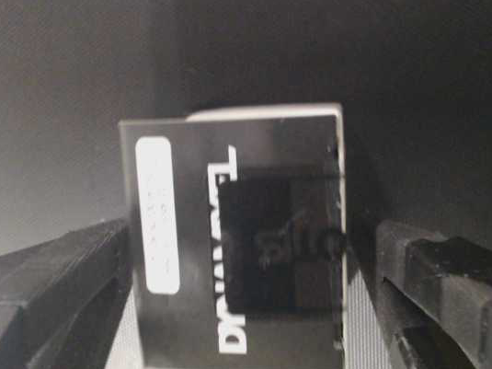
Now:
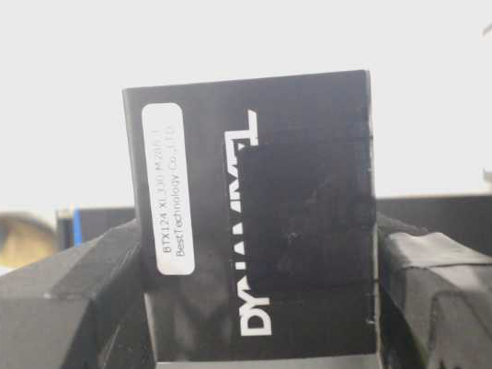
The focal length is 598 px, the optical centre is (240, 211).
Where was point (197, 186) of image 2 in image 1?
moved
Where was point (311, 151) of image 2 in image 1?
moved
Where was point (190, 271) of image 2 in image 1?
moved
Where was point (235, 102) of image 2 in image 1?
moved
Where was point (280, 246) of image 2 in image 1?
moved
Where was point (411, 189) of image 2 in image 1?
out of view
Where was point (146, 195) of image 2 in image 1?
moved
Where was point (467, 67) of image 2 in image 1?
out of view
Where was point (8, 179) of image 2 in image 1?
out of view
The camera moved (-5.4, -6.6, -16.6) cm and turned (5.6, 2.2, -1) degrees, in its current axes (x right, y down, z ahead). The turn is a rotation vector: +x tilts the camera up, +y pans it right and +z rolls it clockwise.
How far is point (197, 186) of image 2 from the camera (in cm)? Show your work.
In image 1: it moved, so can't triangulate
Depth ~ 11.9 cm
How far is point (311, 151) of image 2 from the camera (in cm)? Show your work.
In image 1: it moved, so can't triangulate
Depth ~ 11.6 cm
